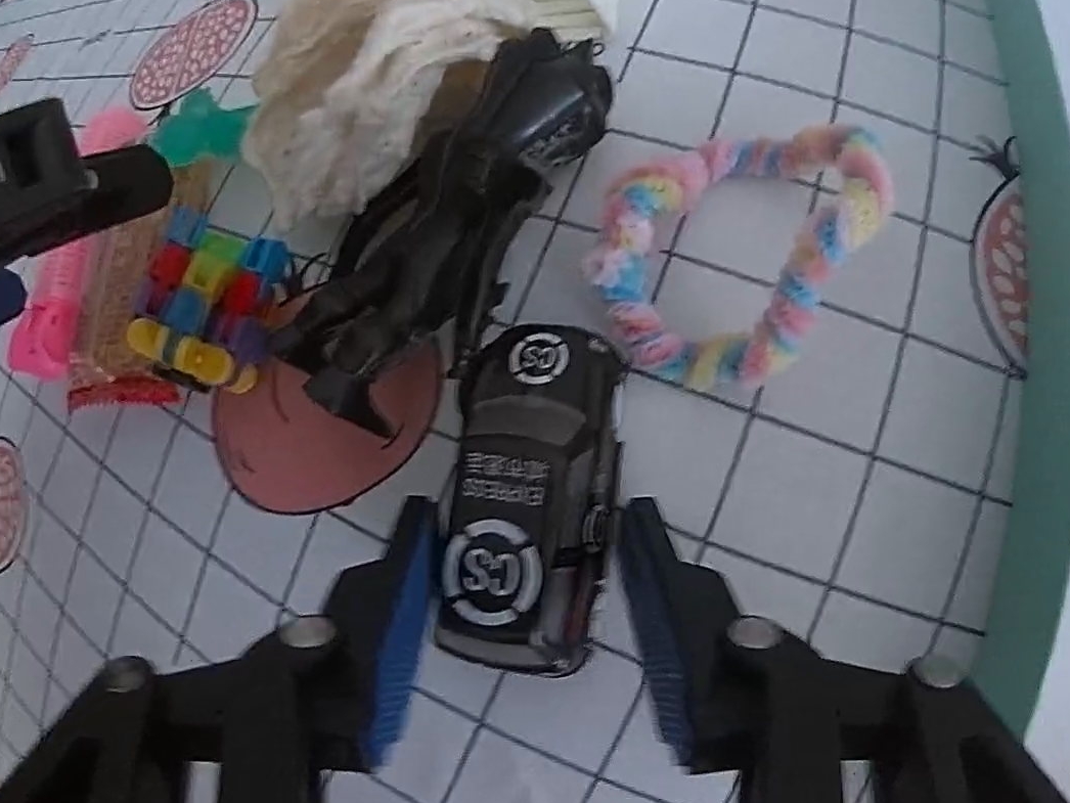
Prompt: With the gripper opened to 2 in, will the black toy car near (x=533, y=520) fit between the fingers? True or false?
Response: true

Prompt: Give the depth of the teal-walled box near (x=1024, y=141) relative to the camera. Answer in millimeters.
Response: ~120 mm

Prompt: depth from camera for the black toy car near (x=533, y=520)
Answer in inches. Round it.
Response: ~4 in

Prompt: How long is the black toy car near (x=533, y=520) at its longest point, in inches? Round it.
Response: ~3 in

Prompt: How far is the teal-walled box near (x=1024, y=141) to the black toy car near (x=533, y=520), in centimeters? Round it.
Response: ~16 cm

